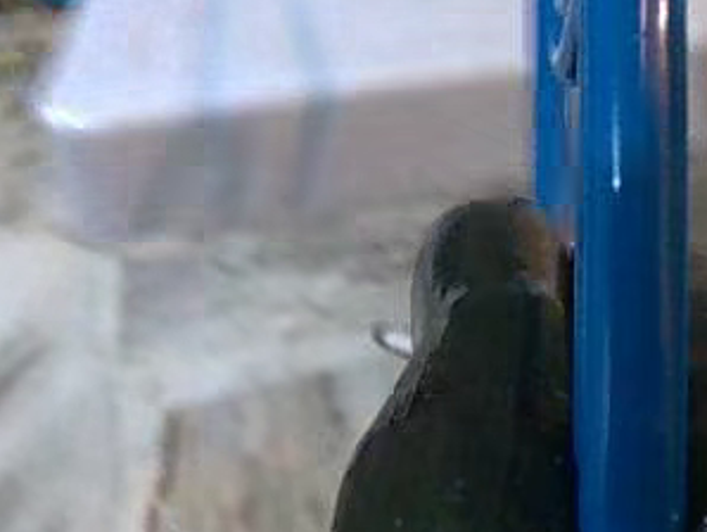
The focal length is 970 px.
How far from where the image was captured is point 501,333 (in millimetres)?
70

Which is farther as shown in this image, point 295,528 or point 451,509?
point 295,528

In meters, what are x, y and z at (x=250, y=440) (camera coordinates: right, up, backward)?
(-0.111, -0.193, -1.131)

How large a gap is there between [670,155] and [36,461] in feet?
3.90

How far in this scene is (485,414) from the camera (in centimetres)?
6.4

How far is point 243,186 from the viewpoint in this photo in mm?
290

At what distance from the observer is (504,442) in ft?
0.20

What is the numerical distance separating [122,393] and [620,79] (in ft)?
3.96

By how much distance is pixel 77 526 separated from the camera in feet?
3.58

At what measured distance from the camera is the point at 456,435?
6.3 centimetres

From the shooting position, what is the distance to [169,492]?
1.10m

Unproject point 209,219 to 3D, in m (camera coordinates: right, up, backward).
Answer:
(-0.041, 0.014, -0.294)

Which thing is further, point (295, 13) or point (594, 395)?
point (295, 13)

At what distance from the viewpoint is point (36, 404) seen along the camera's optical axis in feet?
4.03

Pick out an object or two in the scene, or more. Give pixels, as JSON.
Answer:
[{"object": "blue hanger", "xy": [615, 110]}]

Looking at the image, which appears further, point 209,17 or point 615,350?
point 209,17

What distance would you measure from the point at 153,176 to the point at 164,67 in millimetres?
54

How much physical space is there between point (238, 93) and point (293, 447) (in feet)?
2.79
